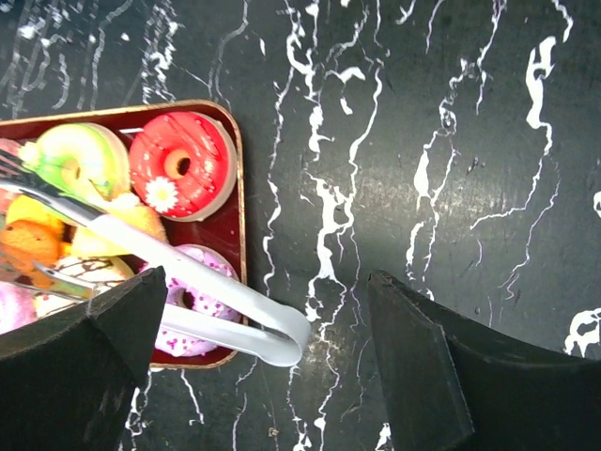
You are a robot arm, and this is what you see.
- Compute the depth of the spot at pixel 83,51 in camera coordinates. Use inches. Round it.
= 11
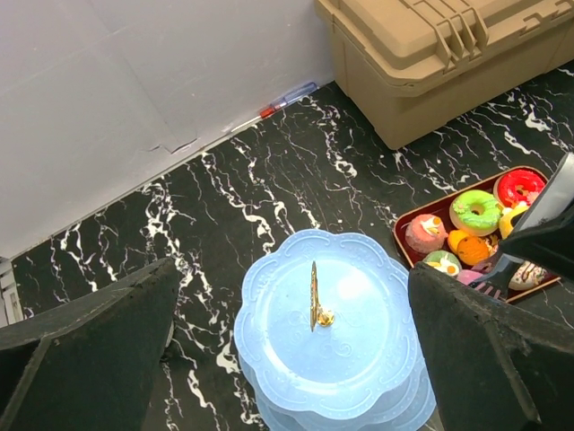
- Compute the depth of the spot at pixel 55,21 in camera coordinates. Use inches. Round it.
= 19
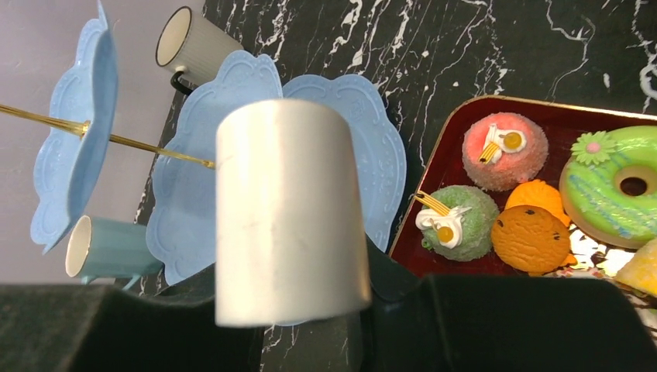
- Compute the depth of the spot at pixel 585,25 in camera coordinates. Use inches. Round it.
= 9
